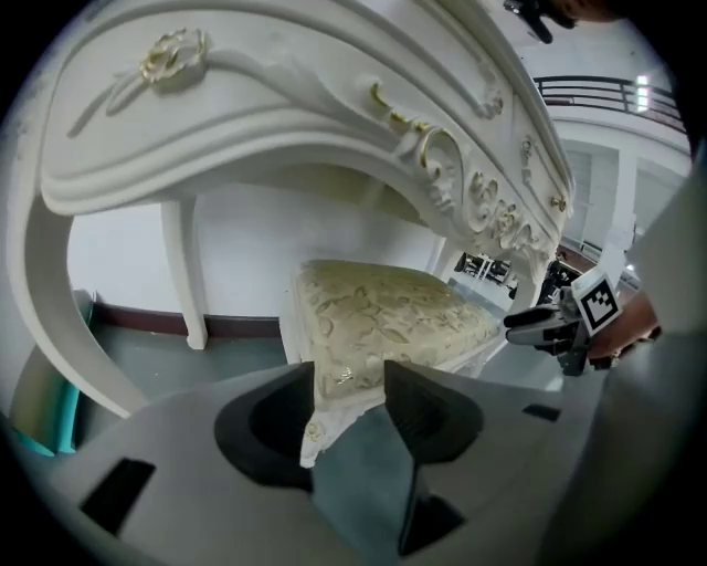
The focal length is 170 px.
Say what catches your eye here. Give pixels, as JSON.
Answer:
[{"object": "cream-cushioned stool", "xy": [387, 322]}]

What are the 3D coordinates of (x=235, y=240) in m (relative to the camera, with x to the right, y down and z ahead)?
(-0.326, -0.124, 0.422)

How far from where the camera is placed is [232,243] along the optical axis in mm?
423

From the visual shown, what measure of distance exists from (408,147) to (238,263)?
534mm

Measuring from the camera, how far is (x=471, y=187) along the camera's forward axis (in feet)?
0.338

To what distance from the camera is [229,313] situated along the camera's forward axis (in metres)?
0.529

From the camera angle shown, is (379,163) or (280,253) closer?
(379,163)

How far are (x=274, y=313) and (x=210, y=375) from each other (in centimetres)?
30.9

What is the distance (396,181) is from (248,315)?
644 mm

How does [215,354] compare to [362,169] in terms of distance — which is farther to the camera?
[215,354]

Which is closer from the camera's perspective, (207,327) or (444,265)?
(207,327)

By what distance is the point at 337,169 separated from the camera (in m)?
0.336

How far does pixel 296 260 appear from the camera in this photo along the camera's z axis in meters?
0.517

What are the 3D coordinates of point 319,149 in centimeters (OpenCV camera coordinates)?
(-1.4, -6.5, 6.8)

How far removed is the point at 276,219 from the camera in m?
0.434

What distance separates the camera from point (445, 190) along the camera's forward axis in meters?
0.097

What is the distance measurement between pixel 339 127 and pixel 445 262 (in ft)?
2.309

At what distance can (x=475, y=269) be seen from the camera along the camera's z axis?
4394mm
